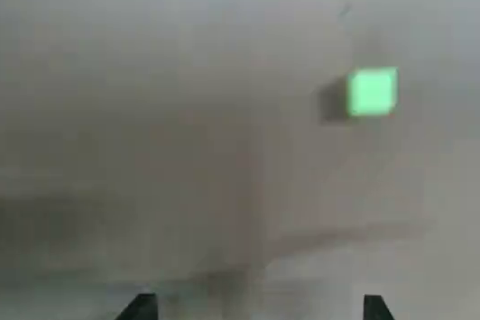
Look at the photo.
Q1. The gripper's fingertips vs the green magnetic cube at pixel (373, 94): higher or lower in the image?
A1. lower

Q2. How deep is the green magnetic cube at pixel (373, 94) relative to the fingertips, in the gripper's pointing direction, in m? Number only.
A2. 0.048

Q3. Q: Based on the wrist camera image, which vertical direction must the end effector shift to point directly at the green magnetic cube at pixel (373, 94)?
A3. up

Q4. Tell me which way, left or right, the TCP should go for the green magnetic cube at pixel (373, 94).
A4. right

